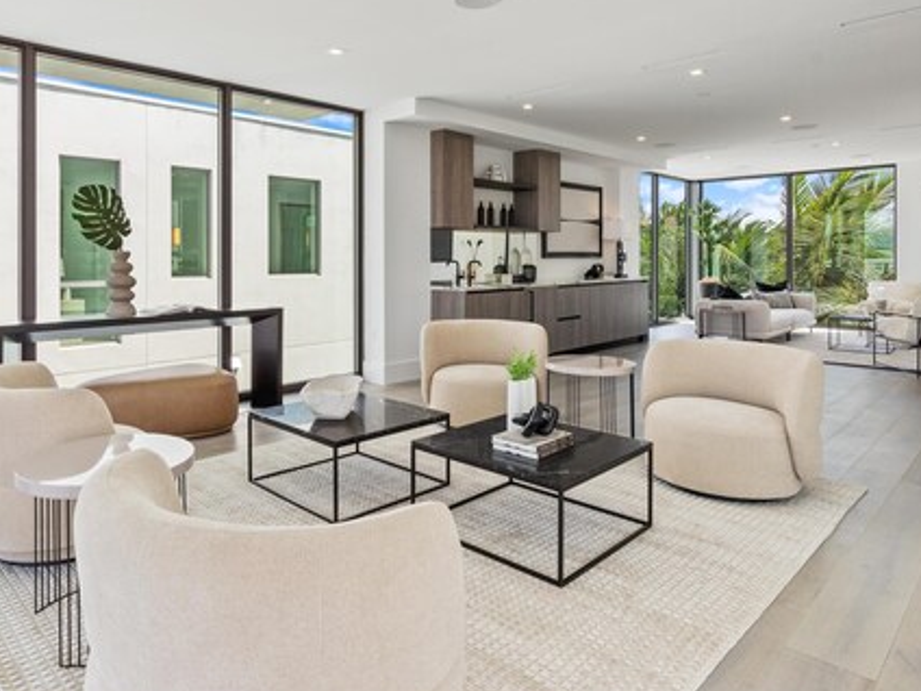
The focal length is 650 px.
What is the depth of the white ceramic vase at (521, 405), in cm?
313.9
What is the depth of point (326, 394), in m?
3.378
